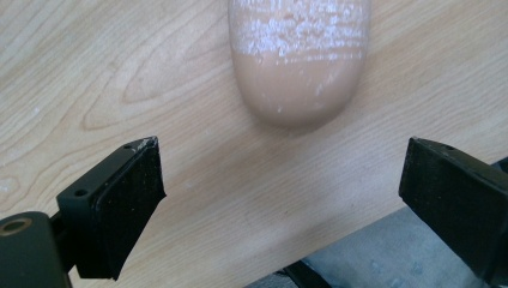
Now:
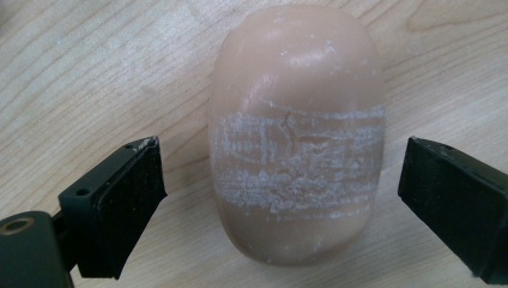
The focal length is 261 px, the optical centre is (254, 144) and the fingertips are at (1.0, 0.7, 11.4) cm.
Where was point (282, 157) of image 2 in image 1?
[287, 4]
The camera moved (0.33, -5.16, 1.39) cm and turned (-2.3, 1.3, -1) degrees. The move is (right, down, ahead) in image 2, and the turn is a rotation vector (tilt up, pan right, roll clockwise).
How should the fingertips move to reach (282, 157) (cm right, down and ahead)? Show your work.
Same point in image 1: (287, 4)
Lens distortion: small
Corrected for the turn = (287, 4) rotated by (2.3, -1.3, 1) degrees = (284, -9)
Parallax in y = -9 - 157 = -166 px
Pixels from centre = -9 - 144 = -153 px
Depth = (focal length * move down - pixels from centre * move ahead) / parallax = (261 * (-5.16) - (-153) * 1.39) / (-166) = (-1346.76 - (-212.67)) / (-166) = -1134.09 / (-166) = 6.8 cm
Right of the camera = (x - centre x) * depth / focal length = (282 - 254) * 6.8 / 261 = 0.7 cm
Down from the camera = (y - centre y) * depth / focal length = (157 - 144) * 6.8 / 261 = 0.3 cm
Offset = (right, down, depth) - fingertips = (0.7, 0.3, 6.8) - (1.0, 0.7, 11.4) = (-0.3, -0.4, -4.6) cm
Would the fingertips close on that exact spot? maybe
